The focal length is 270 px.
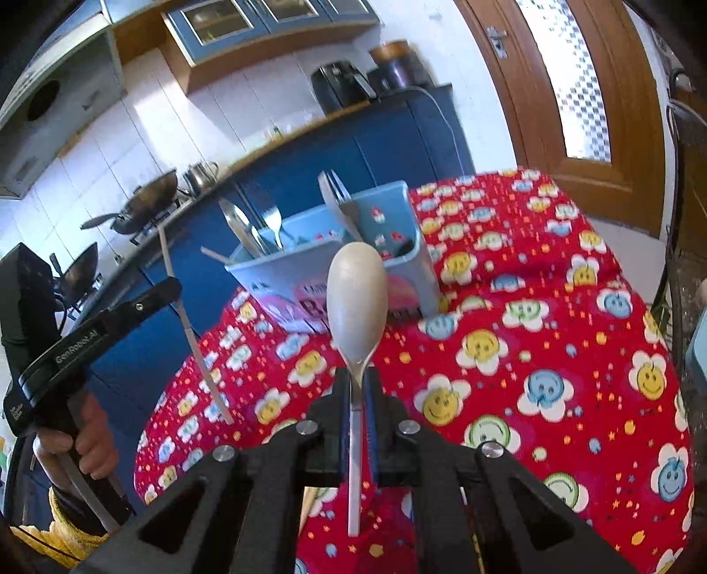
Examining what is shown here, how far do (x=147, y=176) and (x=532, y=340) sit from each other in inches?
55.34

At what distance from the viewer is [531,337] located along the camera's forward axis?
17.1 cm

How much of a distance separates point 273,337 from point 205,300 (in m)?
0.56

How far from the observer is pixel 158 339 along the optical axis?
681 millimetres

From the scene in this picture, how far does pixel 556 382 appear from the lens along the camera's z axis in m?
0.14

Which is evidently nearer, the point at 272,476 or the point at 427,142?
the point at 272,476

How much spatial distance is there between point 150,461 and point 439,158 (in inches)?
59.47

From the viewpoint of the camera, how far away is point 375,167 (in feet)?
3.21

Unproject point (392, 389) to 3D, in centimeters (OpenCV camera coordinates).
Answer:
(2.9, 6.3, 20.0)

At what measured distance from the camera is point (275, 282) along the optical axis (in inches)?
9.72

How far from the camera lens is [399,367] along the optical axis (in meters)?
0.21

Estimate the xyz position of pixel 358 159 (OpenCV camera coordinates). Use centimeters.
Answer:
(1.4, -55.9, 91.9)

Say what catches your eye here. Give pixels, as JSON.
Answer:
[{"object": "spoon", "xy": [358, 296]}]

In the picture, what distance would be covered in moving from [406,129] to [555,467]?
1268 millimetres

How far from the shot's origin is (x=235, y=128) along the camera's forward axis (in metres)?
1.01

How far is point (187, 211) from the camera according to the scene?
25.13 inches

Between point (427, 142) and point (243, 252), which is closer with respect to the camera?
point (243, 252)

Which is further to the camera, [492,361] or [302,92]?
[302,92]
